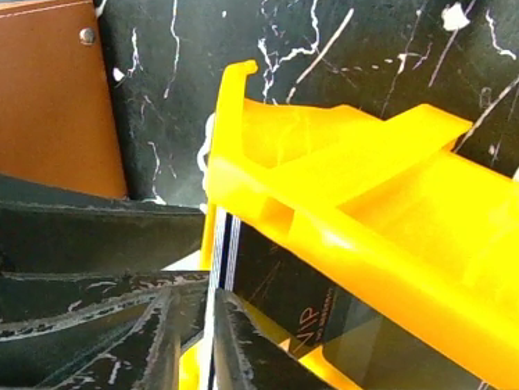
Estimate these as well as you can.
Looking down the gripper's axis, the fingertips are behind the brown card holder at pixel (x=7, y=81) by 4 in.
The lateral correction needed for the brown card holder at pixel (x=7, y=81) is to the left.
